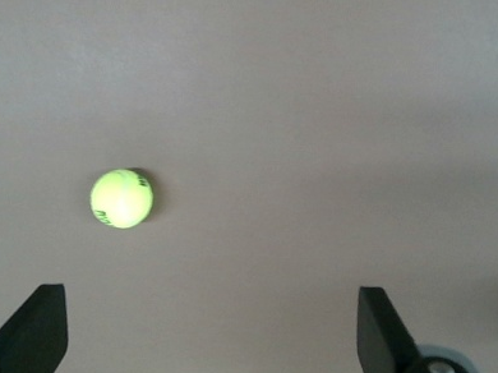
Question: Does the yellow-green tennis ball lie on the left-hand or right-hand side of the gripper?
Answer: left

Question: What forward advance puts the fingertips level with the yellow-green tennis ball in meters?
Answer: 0.390 metres

